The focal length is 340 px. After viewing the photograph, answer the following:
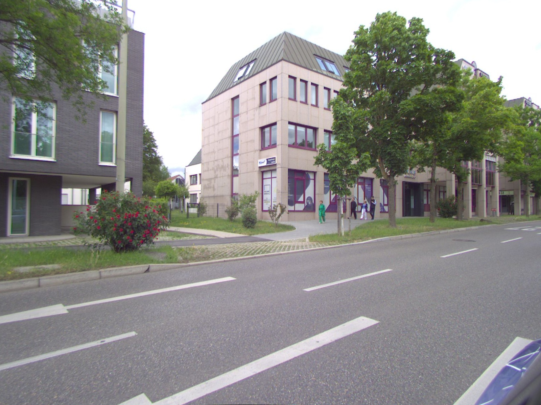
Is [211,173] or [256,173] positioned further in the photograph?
[211,173]

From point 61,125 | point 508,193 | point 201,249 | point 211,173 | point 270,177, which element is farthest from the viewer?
point 508,193

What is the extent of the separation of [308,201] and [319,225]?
5291 millimetres

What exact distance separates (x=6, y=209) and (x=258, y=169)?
15.9m

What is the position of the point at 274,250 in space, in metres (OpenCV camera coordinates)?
(0.11, 1.39, 10.09)

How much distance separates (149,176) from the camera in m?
56.0

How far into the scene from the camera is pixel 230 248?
10.9 metres

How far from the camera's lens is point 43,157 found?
14.6m

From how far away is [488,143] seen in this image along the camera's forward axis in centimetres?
2639

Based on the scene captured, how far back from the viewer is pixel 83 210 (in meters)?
8.32

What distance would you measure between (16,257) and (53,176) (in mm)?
10749

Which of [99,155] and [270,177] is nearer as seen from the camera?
[99,155]

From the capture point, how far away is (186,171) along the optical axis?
60783 millimetres

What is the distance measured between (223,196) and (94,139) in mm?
14639

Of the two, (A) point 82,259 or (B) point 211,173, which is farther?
(B) point 211,173

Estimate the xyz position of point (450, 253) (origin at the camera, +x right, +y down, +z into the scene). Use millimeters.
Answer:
(5328, 1462, 10409)

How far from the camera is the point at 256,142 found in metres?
25.9

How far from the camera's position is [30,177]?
1524 centimetres

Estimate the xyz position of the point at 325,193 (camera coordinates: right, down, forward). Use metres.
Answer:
(4.28, -0.66, 26.81)

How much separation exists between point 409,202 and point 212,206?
2013 cm

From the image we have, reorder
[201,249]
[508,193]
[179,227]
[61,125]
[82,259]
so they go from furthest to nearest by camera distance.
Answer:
[508,193] → [179,227] → [61,125] → [201,249] → [82,259]

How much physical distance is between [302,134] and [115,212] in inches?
902

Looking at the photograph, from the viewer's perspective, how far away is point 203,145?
108ft
